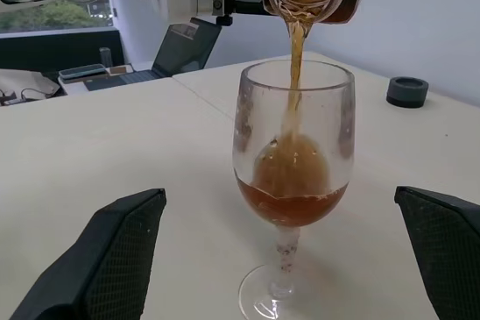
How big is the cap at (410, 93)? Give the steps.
Actual size ≈ 6.3 cm
Edge pixels: (388, 87), (425, 97)
Apparent size = √((425 − 388)² + (97 − 87)²) = 38 px
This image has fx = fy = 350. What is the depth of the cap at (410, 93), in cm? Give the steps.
Depth = focal length × actual size ÷ apparent size = 350 × 6.3 ÷ 38 = 58.0 cm
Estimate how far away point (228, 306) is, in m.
0.259
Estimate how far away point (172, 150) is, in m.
0.463
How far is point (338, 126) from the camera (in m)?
0.191
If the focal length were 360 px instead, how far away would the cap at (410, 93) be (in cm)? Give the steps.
Depth = focal length × actual size ÷ apparent size = 360 × 6.3 ÷ 38 = 59.7 cm
